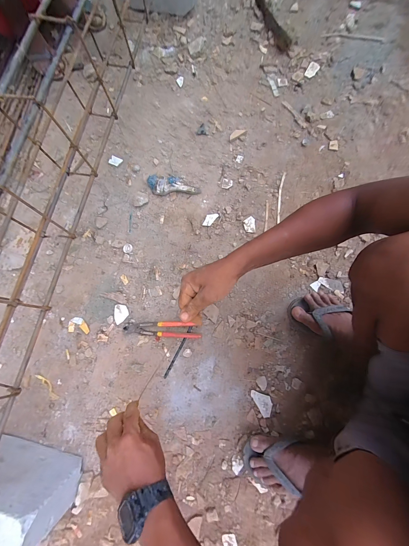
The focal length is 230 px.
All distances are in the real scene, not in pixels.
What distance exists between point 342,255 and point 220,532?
0.748m

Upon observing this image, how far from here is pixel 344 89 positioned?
2.621 ft

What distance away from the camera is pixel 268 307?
645mm

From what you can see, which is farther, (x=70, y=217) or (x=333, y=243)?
(x=70, y=217)

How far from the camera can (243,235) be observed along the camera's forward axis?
71.2 centimetres

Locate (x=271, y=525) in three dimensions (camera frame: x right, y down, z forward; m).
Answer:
(0.152, 0.575, 0.534)

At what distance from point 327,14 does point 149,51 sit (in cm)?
66.9

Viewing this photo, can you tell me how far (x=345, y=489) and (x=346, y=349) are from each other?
0.416 m

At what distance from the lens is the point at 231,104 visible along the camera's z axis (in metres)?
0.795

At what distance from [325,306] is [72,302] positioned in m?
0.709

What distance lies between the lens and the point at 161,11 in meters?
0.903

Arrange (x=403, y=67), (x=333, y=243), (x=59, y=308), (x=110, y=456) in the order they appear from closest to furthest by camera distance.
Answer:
(x=110, y=456), (x=333, y=243), (x=59, y=308), (x=403, y=67)

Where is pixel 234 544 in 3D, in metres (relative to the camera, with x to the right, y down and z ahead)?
(0.069, 0.612, 0.527)

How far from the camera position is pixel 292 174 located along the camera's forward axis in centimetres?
73.7

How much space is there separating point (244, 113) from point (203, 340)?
29.67 inches

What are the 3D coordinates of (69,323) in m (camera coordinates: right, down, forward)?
(-0.395, 0.148, 0.685)

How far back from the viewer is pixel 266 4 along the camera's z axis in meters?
0.923

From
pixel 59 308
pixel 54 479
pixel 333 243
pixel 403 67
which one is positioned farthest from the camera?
pixel 403 67

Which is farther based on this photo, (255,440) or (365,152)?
(365,152)

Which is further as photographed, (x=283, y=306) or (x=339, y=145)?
(x=339, y=145)

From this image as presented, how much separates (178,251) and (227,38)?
33.61 inches

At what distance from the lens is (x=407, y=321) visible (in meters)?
0.262

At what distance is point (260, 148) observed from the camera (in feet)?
2.519
